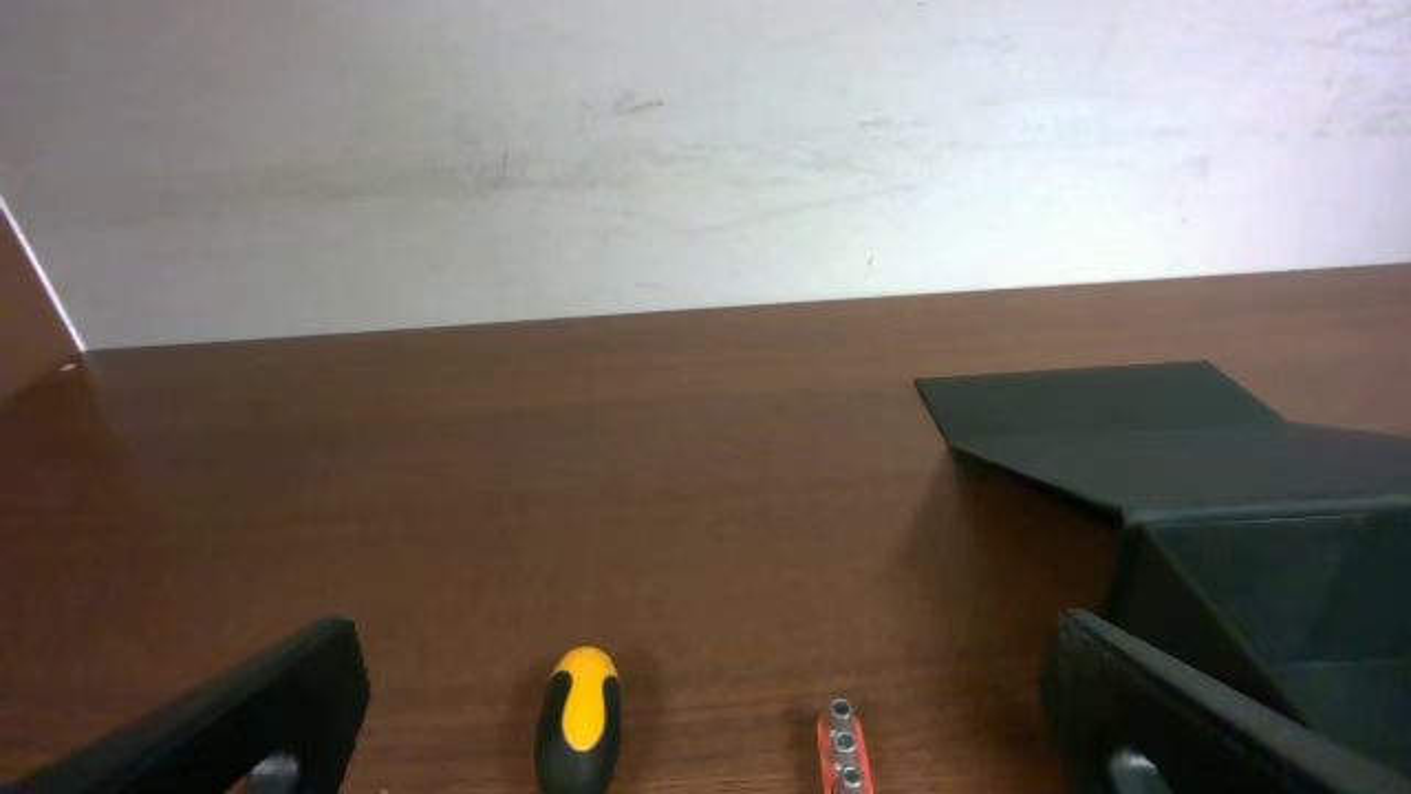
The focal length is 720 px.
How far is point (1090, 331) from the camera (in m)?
0.549
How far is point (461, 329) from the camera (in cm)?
61.1
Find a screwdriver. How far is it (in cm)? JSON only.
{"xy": [580, 717], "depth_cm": 24.6}
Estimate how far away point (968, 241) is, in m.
0.604
